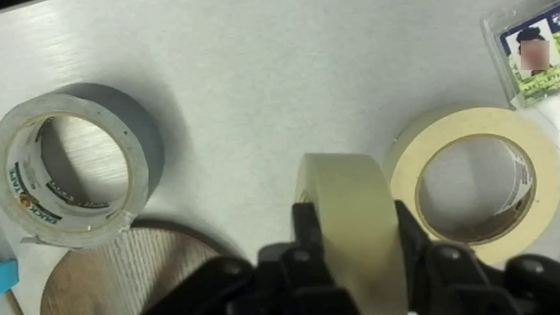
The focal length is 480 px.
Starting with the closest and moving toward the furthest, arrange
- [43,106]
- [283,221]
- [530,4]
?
[43,106]
[530,4]
[283,221]

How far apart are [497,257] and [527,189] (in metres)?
0.053

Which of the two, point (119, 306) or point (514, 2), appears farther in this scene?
point (119, 306)

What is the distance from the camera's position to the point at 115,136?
0.292 metres

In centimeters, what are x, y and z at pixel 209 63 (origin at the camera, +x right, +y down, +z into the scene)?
(-4.9, -6.5, 32.8)

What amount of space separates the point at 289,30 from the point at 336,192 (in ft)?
0.628

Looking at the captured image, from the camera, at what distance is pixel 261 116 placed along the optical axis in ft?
1.114

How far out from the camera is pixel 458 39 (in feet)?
1.070

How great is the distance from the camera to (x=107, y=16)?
0.318m

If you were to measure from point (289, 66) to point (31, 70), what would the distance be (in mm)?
179

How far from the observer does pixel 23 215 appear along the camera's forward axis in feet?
1.003

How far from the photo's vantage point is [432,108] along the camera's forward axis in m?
0.340

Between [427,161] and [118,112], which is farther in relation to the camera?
[427,161]

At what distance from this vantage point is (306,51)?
1.072ft

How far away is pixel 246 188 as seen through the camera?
0.356 metres

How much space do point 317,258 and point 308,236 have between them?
0.046 feet

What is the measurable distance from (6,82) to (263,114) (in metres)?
0.181

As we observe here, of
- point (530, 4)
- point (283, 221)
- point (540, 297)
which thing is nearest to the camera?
point (540, 297)

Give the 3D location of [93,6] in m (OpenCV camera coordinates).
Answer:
(-0.124, -0.100, 0.316)

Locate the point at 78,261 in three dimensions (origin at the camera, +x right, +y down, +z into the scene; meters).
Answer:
(-0.153, 0.079, 0.354)

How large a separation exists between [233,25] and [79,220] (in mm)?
170

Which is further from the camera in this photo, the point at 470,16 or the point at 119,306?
the point at 119,306

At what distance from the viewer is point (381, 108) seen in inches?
13.37
